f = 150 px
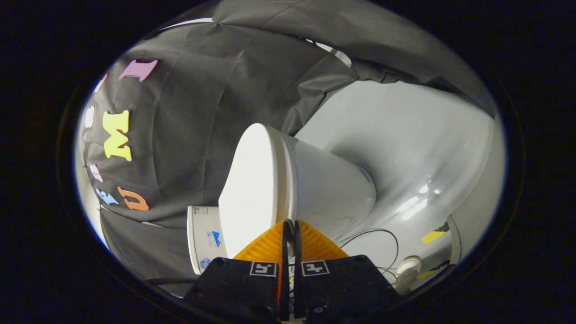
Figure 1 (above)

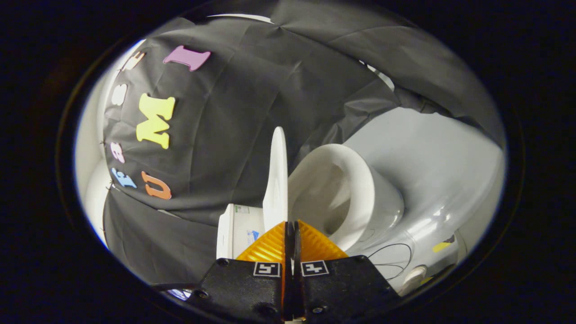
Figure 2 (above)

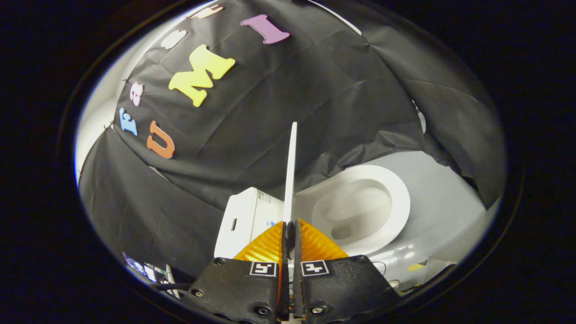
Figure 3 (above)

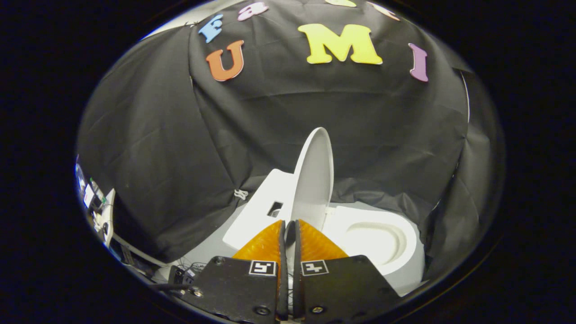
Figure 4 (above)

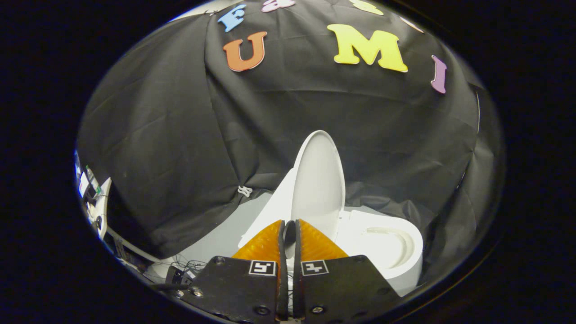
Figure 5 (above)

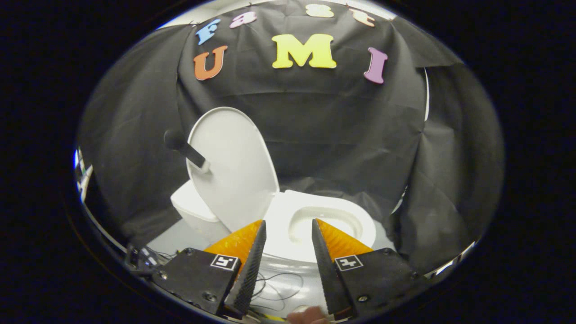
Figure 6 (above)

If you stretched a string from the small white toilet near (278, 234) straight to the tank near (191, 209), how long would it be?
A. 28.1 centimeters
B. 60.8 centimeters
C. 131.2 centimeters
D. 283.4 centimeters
A. 28.1 centimeters

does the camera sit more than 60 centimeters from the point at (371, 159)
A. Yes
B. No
A. Yes

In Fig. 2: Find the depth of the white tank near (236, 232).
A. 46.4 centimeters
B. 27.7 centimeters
A. 46.4 centimeters

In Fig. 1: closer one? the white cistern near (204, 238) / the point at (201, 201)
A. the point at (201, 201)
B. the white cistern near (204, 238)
B. the white cistern near (204, 238)

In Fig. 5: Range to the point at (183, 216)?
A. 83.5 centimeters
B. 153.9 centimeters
A. 83.5 centimeters

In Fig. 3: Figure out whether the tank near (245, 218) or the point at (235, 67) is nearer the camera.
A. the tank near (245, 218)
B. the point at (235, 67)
A. the tank near (245, 218)

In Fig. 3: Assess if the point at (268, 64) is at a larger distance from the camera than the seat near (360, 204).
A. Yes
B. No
A. Yes

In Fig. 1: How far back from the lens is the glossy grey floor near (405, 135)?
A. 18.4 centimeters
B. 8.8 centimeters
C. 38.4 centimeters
C. 38.4 centimeters

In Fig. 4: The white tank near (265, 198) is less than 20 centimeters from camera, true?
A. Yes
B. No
B. No

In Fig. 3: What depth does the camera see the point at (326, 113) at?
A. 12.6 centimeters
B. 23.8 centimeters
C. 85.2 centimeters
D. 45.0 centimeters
C. 85.2 centimeters

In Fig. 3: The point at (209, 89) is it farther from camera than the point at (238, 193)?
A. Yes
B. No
B. No

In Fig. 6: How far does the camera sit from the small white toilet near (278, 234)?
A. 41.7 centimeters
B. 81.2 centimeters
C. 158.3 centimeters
A. 41.7 centimeters

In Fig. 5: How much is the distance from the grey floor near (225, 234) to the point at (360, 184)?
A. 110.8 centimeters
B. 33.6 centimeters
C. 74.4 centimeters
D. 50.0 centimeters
A. 110.8 centimeters

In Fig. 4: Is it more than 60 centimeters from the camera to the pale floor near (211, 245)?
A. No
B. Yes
B. Yes

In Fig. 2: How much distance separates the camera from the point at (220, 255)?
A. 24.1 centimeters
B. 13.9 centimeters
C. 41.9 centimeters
C. 41.9 centimeters

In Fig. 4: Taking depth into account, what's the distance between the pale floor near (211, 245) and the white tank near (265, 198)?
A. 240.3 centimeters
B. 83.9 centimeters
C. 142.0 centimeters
B. 83.9 centimeters

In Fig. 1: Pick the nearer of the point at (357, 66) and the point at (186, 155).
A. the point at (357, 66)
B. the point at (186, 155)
A. the point at (357, 66)

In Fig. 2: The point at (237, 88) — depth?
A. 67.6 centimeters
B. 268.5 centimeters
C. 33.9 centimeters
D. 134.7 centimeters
A. 67.6 centimeters

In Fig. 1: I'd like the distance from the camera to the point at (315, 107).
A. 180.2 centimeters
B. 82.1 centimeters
B. 82.1 centimeters

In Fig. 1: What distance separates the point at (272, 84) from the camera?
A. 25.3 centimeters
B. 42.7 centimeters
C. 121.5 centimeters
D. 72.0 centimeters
D. 72.0 centimeters

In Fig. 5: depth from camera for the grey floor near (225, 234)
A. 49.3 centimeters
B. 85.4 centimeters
B. 85.4 centimeters

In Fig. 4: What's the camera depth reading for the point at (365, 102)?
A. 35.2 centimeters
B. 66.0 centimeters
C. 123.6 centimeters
B. 66.0 centimeters

